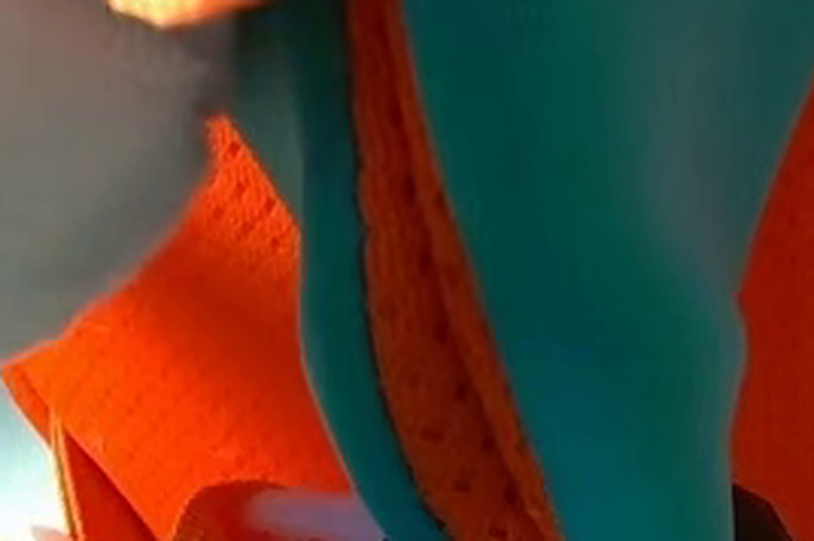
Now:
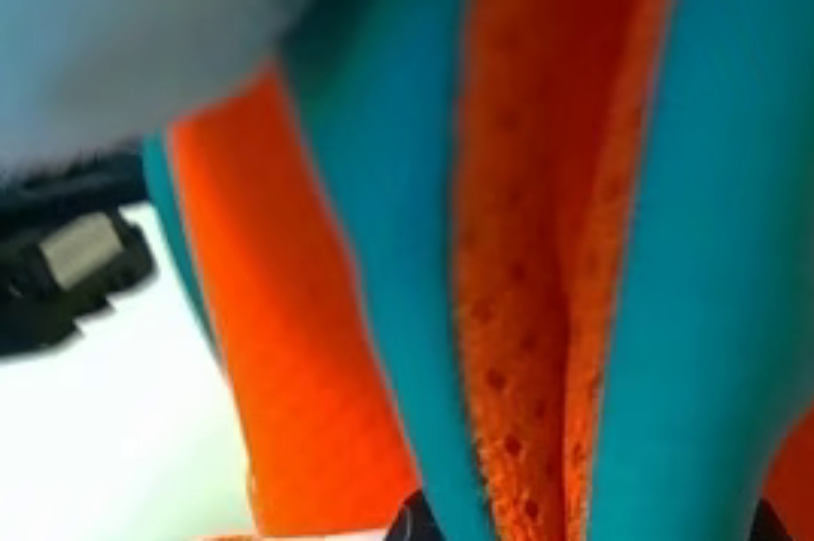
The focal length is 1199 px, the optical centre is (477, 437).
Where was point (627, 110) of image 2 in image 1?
moved
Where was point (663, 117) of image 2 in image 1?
moved
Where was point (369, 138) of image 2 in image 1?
moved
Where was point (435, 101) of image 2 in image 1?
moved
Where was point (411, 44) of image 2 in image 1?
moved
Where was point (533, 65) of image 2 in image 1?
moved
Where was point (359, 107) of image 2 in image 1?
moved
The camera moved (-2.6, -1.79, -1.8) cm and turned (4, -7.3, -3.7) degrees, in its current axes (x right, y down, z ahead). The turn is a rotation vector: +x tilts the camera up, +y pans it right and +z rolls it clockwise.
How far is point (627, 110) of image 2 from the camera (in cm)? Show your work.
In image 1: it moved, so can't triangulate
Estimated depth ≈ 6.7 cm
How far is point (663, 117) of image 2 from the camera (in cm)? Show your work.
In image 1: it moved, so can't triangulate
Estimated depth ≈ 6.5 cm
